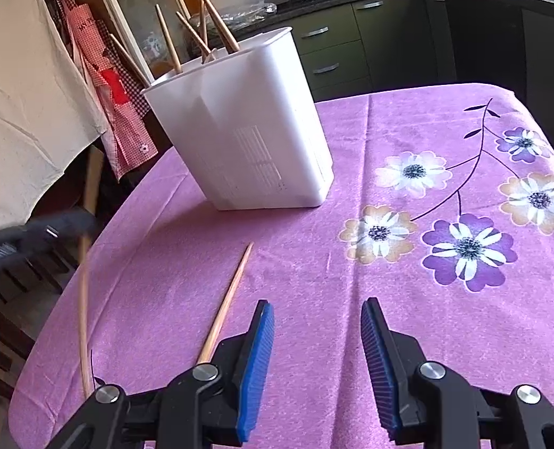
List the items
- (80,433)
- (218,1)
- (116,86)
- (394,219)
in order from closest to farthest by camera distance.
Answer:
(80,433) → (394,219) → (116,86) → (218,1)

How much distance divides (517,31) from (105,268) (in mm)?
1211

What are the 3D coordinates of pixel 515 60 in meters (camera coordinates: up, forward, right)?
(0.564, 0.774, 0.774)

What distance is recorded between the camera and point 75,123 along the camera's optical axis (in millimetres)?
1142

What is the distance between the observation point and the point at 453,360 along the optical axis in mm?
159

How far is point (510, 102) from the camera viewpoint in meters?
0.320

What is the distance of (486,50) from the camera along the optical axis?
949 mm

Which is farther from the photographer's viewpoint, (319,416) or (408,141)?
(408,141)

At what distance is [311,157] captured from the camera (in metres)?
0.275

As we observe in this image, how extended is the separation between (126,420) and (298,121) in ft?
0.768

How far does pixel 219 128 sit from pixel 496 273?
0.810 feet

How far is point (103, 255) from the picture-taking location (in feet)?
1.344

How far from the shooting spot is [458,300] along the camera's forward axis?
18.5 cm

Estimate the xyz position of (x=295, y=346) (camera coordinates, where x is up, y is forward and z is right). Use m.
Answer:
(-0.082, 0.211, 0.011)

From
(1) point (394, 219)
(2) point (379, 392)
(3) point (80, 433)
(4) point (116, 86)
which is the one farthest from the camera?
(4) point (116, 86)

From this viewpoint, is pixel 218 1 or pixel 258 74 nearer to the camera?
pixel 258 74

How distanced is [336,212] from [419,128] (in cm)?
16.1

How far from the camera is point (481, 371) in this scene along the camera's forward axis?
14.6 centimetres

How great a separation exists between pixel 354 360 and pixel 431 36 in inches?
73.32

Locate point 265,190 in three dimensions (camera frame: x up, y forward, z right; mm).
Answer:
(33, 312, -12)

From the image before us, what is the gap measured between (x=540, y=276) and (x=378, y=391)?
0.572ft

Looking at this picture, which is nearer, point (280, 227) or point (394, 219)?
point (394, 219)

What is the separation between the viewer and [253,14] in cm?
155.3
